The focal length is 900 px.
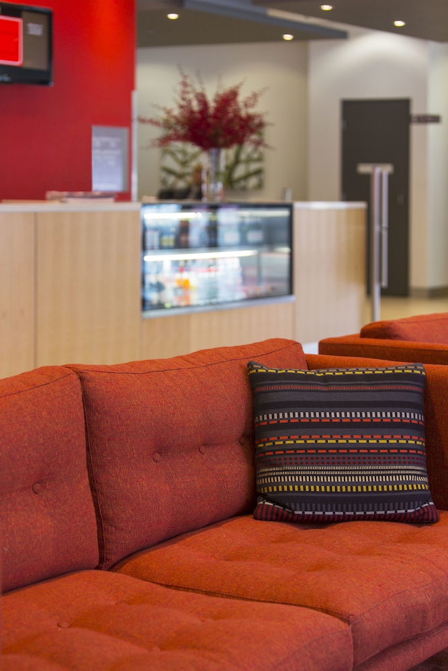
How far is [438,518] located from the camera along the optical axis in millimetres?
2521

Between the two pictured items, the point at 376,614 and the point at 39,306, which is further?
the point at 39,306

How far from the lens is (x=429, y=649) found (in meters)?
2.06

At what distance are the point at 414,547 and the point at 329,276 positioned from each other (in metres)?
4.91

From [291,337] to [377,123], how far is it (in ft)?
17.8

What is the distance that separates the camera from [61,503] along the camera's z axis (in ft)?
6.74

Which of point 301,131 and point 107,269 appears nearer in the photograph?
point 107,269

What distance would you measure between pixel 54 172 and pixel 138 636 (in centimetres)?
525

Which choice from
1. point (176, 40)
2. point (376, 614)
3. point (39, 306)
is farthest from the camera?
point (176, 40)

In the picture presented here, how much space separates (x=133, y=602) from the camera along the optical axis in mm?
1893

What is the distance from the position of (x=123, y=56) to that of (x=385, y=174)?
7.40ft

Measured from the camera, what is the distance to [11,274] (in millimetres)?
4691

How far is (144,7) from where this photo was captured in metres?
8.52

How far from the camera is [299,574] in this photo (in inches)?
78.5

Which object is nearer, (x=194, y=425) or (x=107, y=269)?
(x=194, y=425)

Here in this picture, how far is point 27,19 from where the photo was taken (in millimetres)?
5926

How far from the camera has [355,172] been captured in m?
11.5

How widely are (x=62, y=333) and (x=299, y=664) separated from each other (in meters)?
3.58

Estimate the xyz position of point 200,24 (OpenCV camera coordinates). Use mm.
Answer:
(-248, -3288, 9469)

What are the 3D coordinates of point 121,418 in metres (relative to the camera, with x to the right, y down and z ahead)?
(-0.25, 0.21, 2.22)

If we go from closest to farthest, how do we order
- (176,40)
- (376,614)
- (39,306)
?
1. (376,614)
2. (39,306)
3. (176,40)

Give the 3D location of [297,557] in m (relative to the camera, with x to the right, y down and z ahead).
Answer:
(0.18, 0.53, 2.12)

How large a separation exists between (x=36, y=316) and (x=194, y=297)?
1397 millimetres
